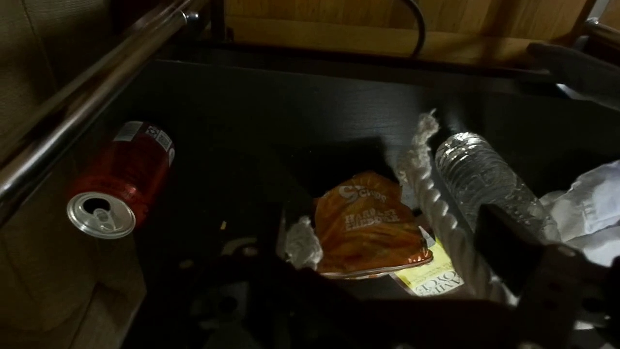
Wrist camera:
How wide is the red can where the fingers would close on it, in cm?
6.4 cm
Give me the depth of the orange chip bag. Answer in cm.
37.8 cm
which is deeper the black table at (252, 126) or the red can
The black table
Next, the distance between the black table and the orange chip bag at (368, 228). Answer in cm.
17.0 cm
